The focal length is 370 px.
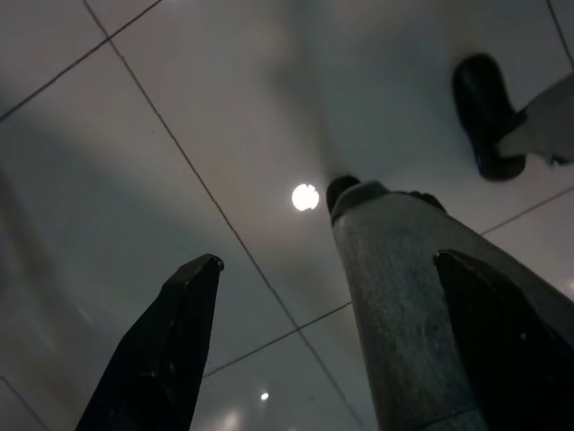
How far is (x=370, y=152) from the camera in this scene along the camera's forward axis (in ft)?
1.89

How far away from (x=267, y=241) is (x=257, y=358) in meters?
0.23

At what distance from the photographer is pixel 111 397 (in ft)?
0.21

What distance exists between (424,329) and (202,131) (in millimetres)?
530

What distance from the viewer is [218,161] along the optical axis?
59.3cm

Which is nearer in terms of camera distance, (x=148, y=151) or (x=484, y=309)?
(x=484, y=309)

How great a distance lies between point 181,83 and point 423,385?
56.9 centimetres

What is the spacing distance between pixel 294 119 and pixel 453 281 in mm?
495

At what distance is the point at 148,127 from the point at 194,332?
1.861ft

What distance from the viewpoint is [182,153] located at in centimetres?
59.5

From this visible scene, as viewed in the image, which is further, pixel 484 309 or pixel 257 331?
pixel 257 331

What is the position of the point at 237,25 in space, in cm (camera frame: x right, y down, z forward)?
(-7.3, -27.8, 54.0)

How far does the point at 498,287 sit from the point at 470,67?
55.1 cm

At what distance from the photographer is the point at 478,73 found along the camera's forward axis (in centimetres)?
52.8

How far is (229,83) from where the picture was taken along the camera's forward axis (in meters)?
0.56

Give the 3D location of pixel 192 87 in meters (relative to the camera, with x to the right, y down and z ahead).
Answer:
(-0.145, -0.197, 0.571)

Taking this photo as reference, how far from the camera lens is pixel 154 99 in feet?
1.90

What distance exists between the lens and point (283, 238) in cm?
61.9

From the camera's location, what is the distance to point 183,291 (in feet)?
0.28

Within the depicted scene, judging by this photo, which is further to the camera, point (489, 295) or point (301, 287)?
point (301, 287)

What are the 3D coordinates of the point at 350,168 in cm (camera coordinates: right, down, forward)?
(10.0, -7.4, 58.3)
